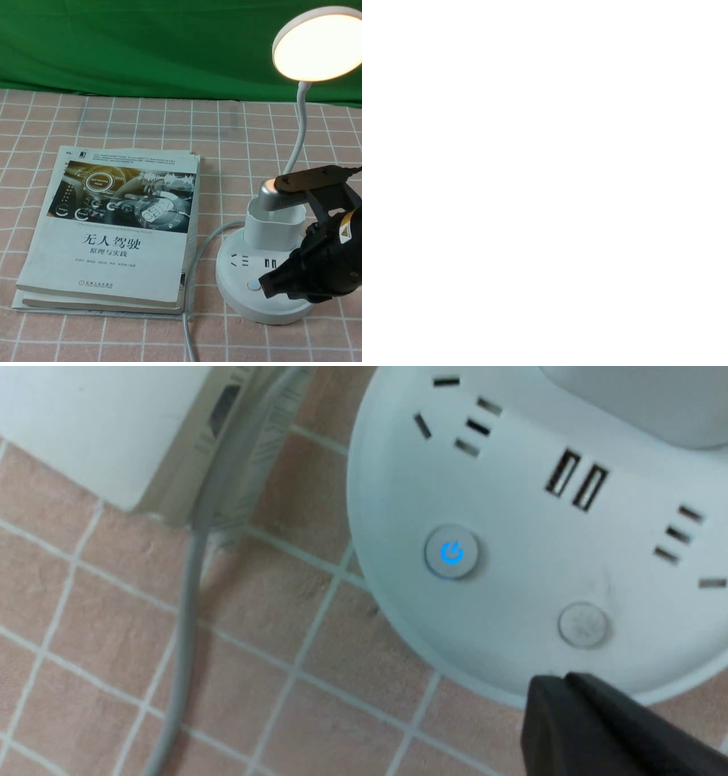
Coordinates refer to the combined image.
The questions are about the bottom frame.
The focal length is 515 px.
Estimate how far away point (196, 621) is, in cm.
20.0
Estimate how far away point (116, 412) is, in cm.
16.5
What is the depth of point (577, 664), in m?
0.157
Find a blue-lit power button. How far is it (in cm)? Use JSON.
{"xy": [452, 552], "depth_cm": 15.8}
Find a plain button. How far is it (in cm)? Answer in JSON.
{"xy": [583, 625], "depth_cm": 15.5}
